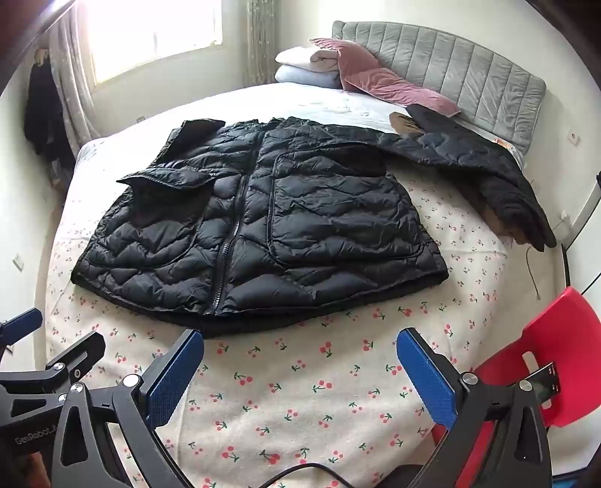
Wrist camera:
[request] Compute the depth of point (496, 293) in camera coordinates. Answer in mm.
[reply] Approximately 268 mm
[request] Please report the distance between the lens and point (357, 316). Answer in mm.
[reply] Approximately 256 mm
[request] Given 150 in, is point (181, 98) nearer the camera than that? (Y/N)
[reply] Y
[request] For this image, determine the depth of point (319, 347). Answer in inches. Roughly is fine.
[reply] Approximately 9 in
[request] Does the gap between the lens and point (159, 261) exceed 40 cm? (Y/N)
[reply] N
